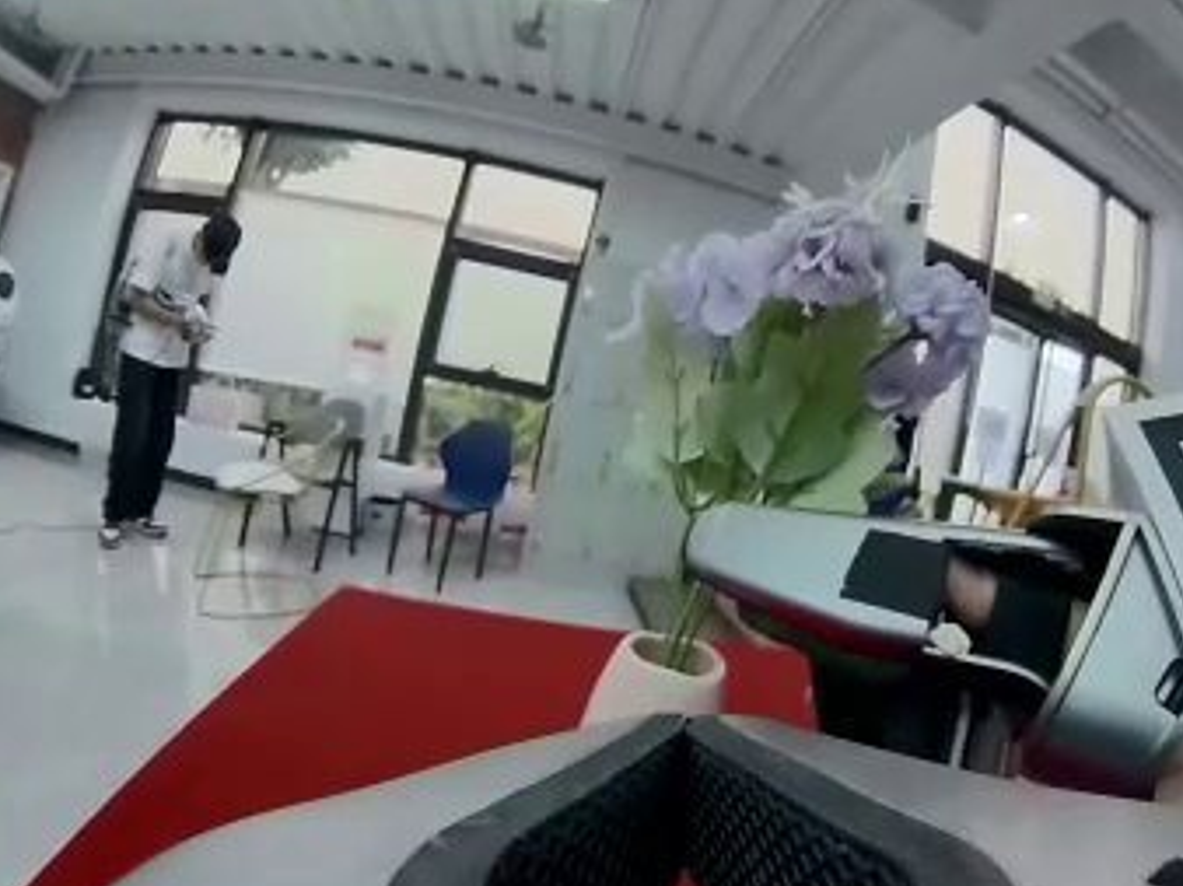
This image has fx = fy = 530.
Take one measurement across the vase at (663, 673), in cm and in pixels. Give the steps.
True size ≈ 4.3 cm
Endpoints: (601, 681), (726, 667)
Size in pixels = √((726 - 601)² + (681 - 667)²) = 126 px
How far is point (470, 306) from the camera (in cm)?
329.9
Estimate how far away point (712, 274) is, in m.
0.177
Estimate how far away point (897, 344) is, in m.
0.163
